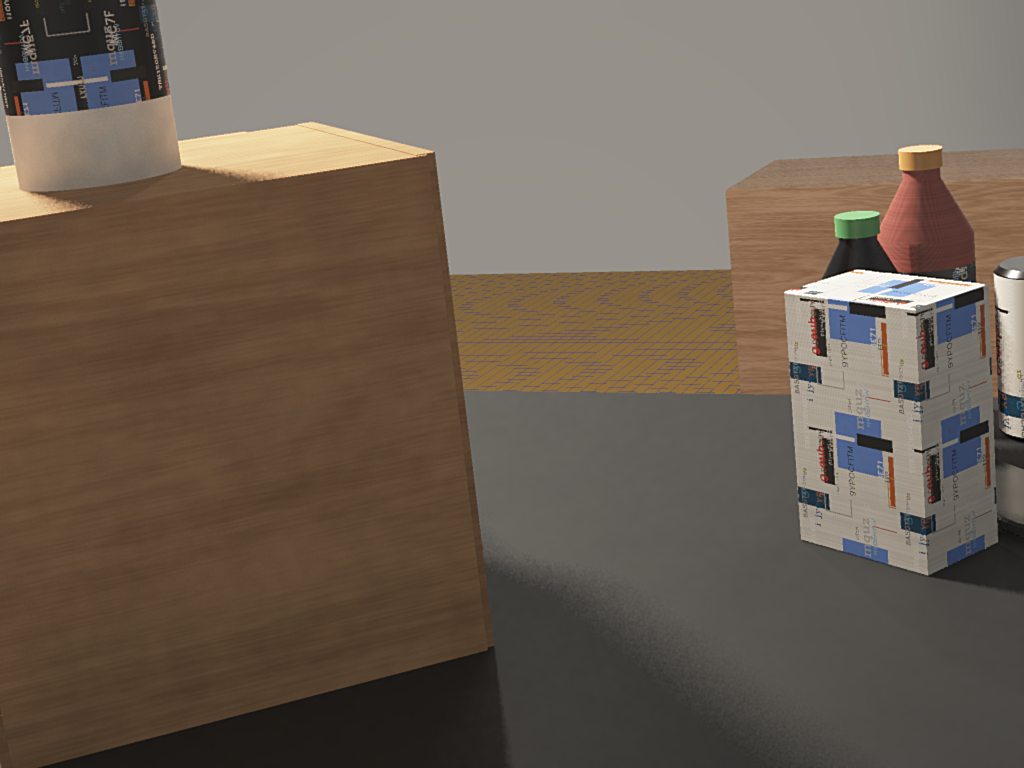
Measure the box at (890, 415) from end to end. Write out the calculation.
Actual size ≈ 17.3 cm
Endpoints: (885, 273), (896, 566)
Size in the image = √((896 − 885)² + (566 − 273)²) = 293 px
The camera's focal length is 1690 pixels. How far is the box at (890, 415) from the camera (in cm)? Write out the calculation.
Depth = focal length × actual size ÷ size in the image = 1690 × 17.3 ÷ 293 = 99.8 cm
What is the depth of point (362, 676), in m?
0.908
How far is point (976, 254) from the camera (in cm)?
340.8
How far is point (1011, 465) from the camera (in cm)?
110.6
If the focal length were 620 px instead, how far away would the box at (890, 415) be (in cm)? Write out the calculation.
Depth = focal length × actual size ÷ size in the image = 620 × 17.3 ÷ 293 = 36.6 cm
